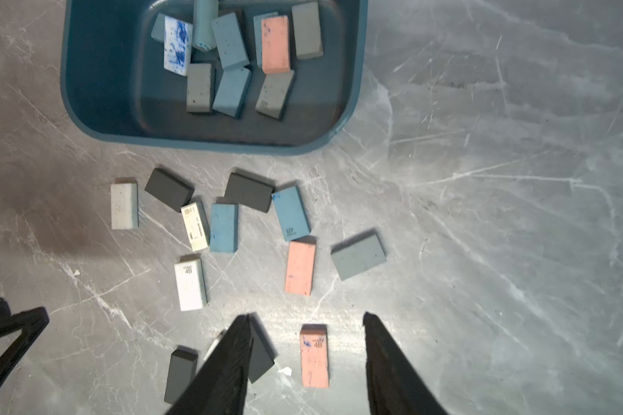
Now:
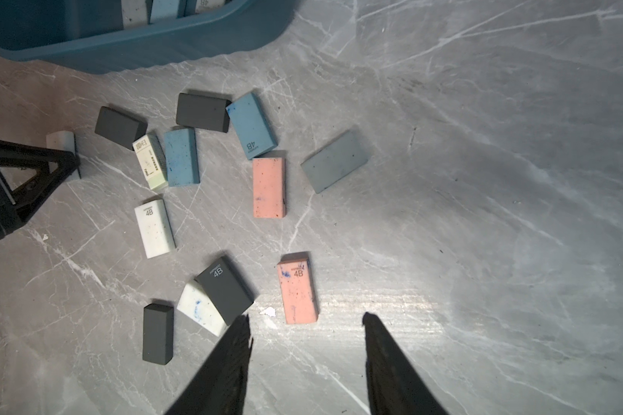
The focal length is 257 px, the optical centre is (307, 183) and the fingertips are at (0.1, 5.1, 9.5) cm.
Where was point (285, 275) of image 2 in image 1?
[306, 344]
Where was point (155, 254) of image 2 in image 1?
[189, 308]
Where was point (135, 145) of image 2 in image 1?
[183, 210]
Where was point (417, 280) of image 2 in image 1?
[414, 362]
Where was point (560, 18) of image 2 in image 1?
[544, 178]
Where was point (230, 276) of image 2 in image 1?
[257, 339]
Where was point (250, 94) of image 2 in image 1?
[294, 186]
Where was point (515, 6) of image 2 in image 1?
[513, 161]
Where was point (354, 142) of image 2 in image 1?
[377, 244]
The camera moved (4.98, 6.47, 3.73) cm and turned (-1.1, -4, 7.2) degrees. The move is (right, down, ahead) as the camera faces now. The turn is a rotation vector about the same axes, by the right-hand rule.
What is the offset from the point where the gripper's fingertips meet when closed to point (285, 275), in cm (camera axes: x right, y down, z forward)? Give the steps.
Match in image 1: (306, 344)
Lens distortion: small, but non-square pixels can throw off triangulation
Estimated depth ≈ 20.0 cm
Right of the camera ≈ -1.7 cm
Down from the camera ≈ 6.7 cm
Offset = (right, down, depth) - fingertips = (-1.7, 6.7, 20.0) - (0.1, 5.1, 9.5) = (-1.8, 1.6, 10.5) cm
Between the fingers? no
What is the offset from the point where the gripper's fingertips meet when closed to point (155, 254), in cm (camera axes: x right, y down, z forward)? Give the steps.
Match in image 1: (189, 308)
Lens distortion: small
Corrected for the turn = (189, 308) rotated by (1.1, 4, -7.2) degrees = (227, 311)
Shift in x = 227 - 155 = 72 px
Pixels from centre = 227 - 307 = -80 px
Depth = (focal length × move right - pixels from centre × move ahead) / shift = (257 × 4.98 - (-80) × 3.73) / 72 = (1279.86 - (-298.4)) / 72 = 1578.26 / 72 = 21.9 cm
Right of the camera ≈ -13.0 cm
Down from the camera ≈ 5.6 cm
Offset = (right, down, depth) - fingertips = (-13.0, 5.6, 21.9) - (0.1, 5.1, 9.5) = (-13.1, 0.5, 12.4) cm
Between the fingers? no
